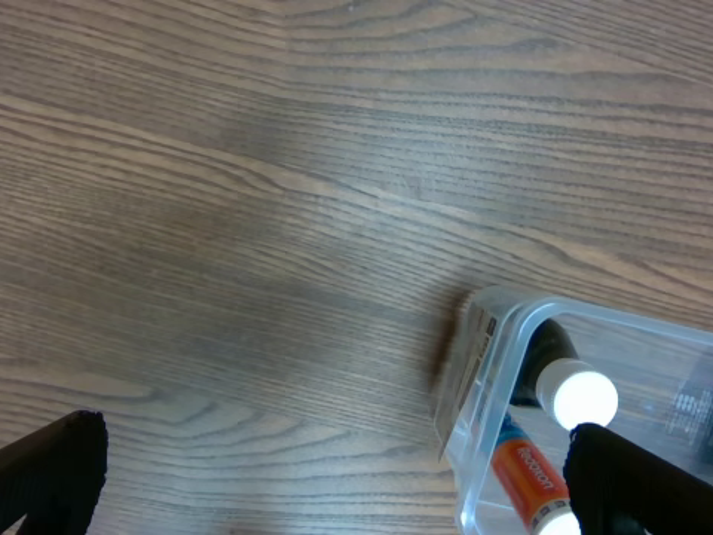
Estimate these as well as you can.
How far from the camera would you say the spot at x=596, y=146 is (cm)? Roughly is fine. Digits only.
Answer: 32
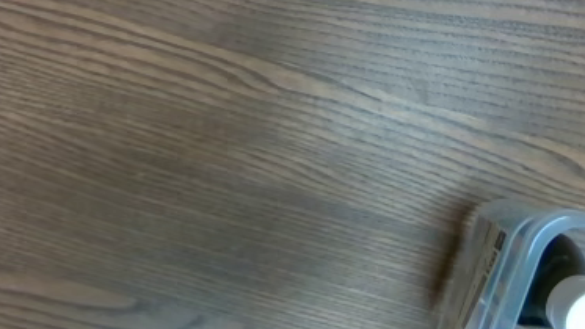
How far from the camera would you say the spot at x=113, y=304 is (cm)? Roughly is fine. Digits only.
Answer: 32
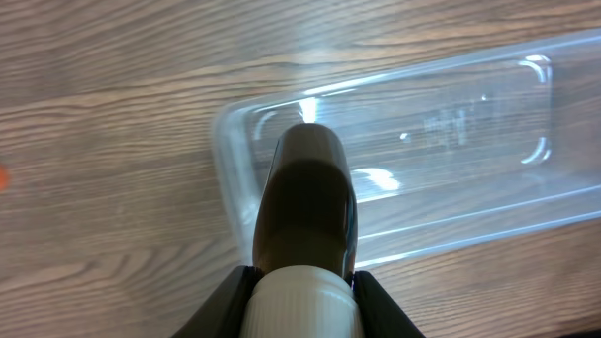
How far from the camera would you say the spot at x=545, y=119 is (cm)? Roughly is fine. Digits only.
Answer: 32
